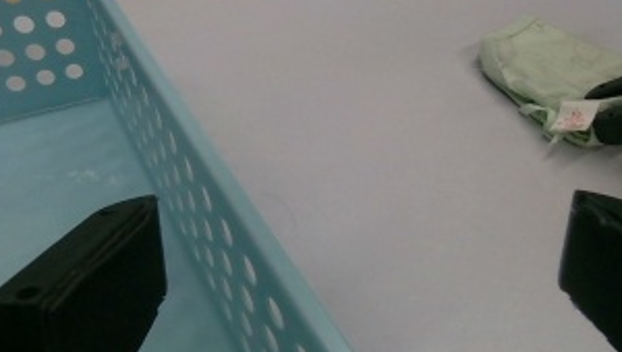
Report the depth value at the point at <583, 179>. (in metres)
It's 0.264 metres away.
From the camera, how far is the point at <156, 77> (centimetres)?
Its depth is about 16.2 centimetres.
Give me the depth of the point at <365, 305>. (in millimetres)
Estimated at 197 millimetres.
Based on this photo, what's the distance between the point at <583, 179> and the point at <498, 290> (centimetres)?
Roughly 10.7 centimetres in a straight line.
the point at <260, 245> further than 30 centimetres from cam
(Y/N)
N
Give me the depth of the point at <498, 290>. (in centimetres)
20.7 centimetres from the camera.
